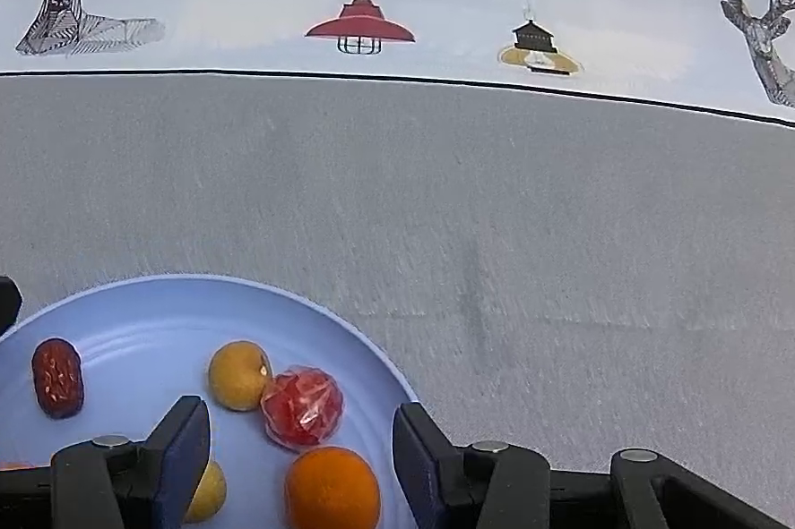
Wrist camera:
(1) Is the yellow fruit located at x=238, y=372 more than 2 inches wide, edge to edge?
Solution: No.
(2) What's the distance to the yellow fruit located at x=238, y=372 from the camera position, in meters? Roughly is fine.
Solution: Approx. 0.26 meters.
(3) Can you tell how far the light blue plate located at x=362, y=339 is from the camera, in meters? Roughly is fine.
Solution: Approx. 0.27 meters.
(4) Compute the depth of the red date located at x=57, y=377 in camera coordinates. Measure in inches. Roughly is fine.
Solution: Approx. 10 inches.
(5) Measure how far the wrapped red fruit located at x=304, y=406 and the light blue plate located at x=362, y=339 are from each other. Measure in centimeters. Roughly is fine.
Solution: Approx. 4 centimeters.
